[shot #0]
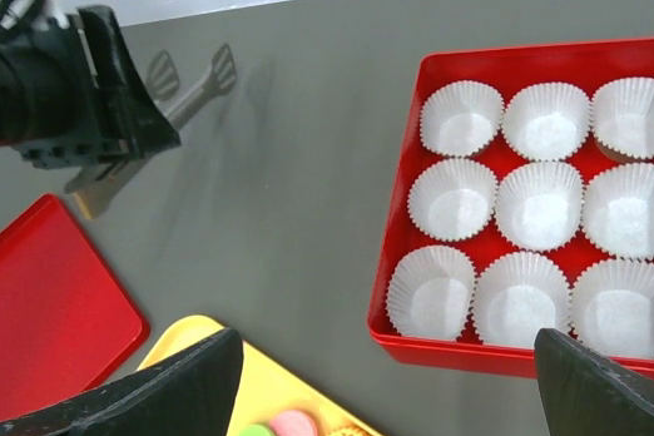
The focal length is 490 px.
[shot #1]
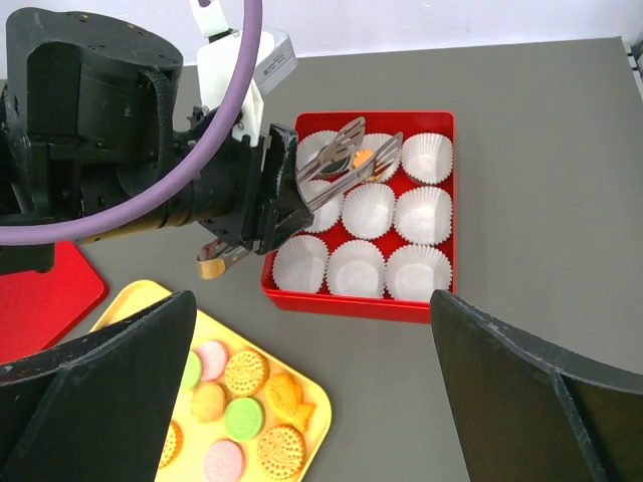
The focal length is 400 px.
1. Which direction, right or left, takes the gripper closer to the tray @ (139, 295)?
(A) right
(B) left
(B) left
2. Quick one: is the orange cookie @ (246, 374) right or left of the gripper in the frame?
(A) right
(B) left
(B) left
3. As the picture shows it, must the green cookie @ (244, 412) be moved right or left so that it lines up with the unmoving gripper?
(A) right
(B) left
(A) right
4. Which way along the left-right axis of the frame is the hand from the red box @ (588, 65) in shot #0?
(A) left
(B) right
(A) left
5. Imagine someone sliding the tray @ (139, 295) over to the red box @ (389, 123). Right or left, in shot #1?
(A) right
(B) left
(A) right
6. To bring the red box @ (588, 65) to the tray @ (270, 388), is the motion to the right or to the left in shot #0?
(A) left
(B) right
(A) left
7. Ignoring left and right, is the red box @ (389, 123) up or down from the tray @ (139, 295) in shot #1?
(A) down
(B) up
(B) up
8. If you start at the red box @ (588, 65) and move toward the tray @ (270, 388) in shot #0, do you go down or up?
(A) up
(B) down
(B) down
